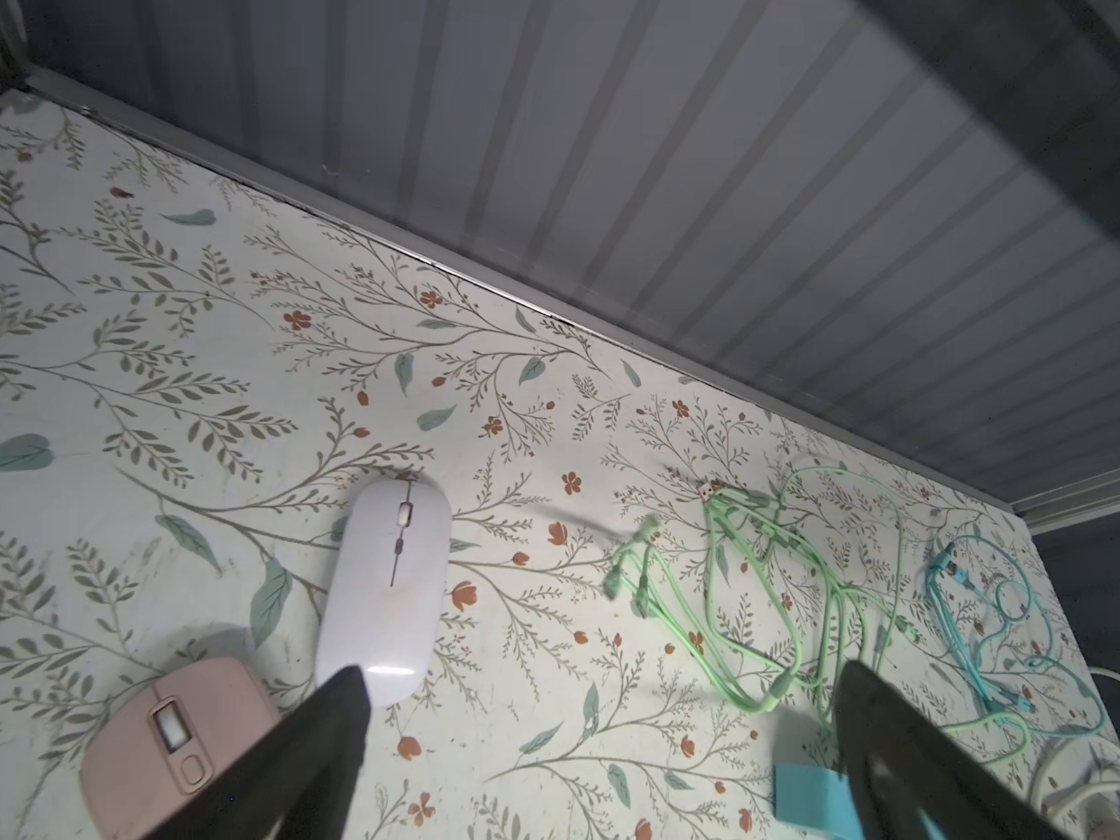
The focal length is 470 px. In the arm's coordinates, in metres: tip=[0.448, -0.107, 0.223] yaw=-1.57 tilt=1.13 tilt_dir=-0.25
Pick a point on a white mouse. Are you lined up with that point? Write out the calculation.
White mouse: at (383, 589)
Where the gripper would land if lowered straight down: (416, 734)
Offset right in the picture ≈ -0.033 m
Offset up in the picture ≈ 0.058 m
Picture right, in the arm's axes = (cos(yaw), sin(yaw)) = (cos(-1.57), sin(-1.57)) = (0.001, -1.000)
Picture up, in the arm's axes = (-sin(yaw), cos(yaw)) = (1.000, 0.001)
Move = offset right × picture right + offset up × picture up = -0.033 × (0.001, -1.000) + 0.058 × (1.000, 0.001) = (0.058, 0.033) m
New position = tip + move = (0.448, -0.107) + (0.058, 0.033) = (0.506, -0.074) m
Length of the move = √(0.058² + 0.033²) = 0.067 m
Lined up (within 0.02 m)? 0.067 ≥ 0.02, so no
